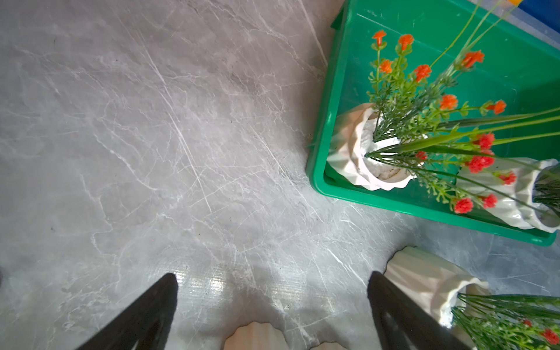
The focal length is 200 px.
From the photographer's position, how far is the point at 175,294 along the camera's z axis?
0.300 ft

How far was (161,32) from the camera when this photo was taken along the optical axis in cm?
22.3

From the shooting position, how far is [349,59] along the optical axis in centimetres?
26.8

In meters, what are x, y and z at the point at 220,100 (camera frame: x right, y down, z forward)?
(-0.066, -0.081, 0.238)

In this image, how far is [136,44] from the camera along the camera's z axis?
219 mm

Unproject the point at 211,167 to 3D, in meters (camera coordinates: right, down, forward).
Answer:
(-0.076, -0.005, 0.238)

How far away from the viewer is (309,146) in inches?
10.11

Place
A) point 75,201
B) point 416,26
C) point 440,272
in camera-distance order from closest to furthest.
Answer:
point 75,201 → point 440,272 → point 416,26

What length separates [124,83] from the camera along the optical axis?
21.7 cm

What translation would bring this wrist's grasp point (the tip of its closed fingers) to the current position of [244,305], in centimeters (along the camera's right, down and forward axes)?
(-3.8, 10.9, 15.5)

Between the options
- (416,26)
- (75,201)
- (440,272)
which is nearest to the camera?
(75,201)

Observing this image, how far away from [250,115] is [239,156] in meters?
0.050

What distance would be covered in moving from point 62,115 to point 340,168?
301 mm

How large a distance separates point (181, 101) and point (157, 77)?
0.115 feet

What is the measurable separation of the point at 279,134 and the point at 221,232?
0.448ft

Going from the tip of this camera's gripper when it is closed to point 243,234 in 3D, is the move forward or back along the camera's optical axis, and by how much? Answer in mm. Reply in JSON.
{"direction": "forward", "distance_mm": 153}

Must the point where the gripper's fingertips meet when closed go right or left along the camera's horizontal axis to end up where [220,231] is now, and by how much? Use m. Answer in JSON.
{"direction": "left", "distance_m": 0.066}

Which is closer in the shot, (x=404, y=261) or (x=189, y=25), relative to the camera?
(x=189, y=25)

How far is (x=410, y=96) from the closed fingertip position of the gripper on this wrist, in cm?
15.2

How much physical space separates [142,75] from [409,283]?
0.402 meters

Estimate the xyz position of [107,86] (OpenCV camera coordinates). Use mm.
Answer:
(-182, -87, 214)

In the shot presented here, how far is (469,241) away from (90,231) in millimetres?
538

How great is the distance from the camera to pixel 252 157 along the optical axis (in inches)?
9.75

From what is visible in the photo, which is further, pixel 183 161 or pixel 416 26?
pixel 416 26

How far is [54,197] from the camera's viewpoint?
20.7cm

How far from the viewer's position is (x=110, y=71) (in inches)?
8.44

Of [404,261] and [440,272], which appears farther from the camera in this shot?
[404,261]
